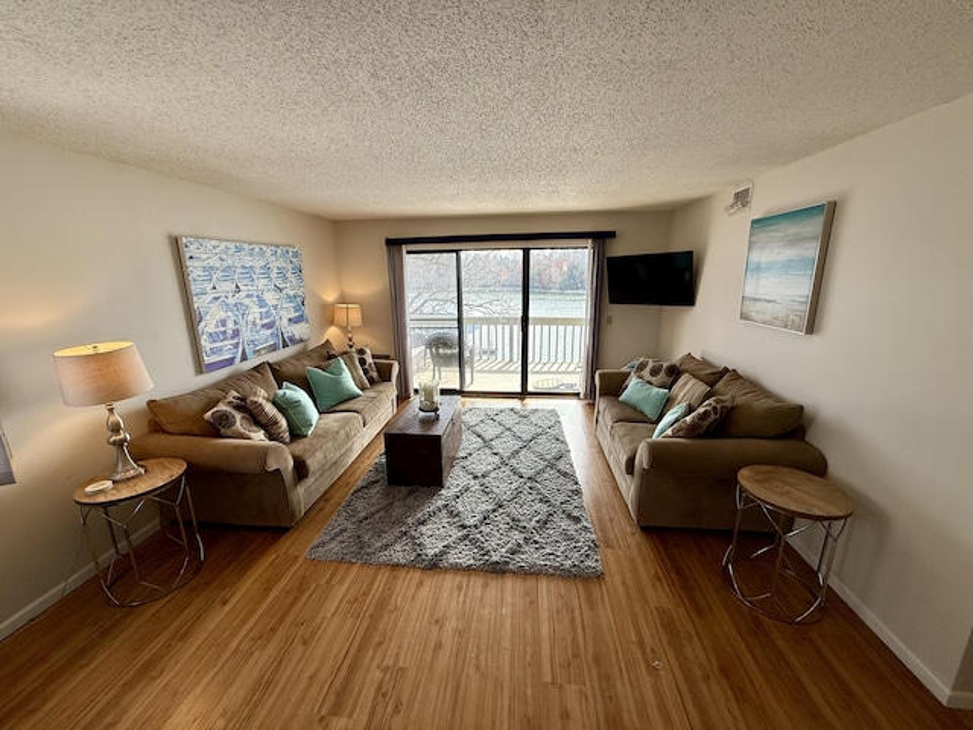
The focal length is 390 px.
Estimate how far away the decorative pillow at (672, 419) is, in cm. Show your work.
Endpoints: (651, 435), (689, 404)
Real size ≈ 34.3 cm
Size in the image = √((689 - 651)² + (435 - 404)²) = 49 px
Distance = focal length × real size / size in the image = 390 × 34.3 / 49 = 273.0 cm
